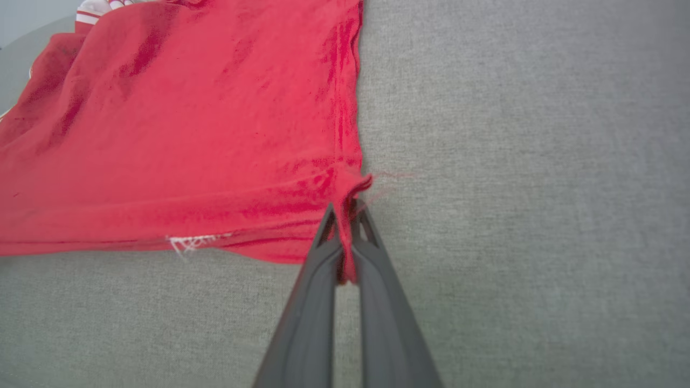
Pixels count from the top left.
[request] Where along the depth axis is the spot at [90, 161], counting from the camera? Report lengths in cm.
[reply] 20.4 cm.
[request] Report the point-to-point distance between the spot at [452, 302] and the spot at [587, 353]. Report lengths in cm.
[reply] 6.4 cm.
[request] More than 40 cm between the camera and the spot at [533, 46]?
[reply] Nope.
[request] Which is closer: the spot at [99, 34], the spot at [452, 302]?
[reply] The spot at [452, 302].
[request] If I'm looking through this camera, how far away is the spot at [328, 168]? Report lengths in cm.
[reply] 15.7 cm.
[request] Is the spot at [587, 353] farther from the camera than the spot at [182, 50], or is it the other way around?
[reply] The spot at [182, 50].
[request] Give me the direct distance from the spot at [328, 168] to the spot at [533, 46]. Report lengths in cm.
[reply] 16.5 cm.
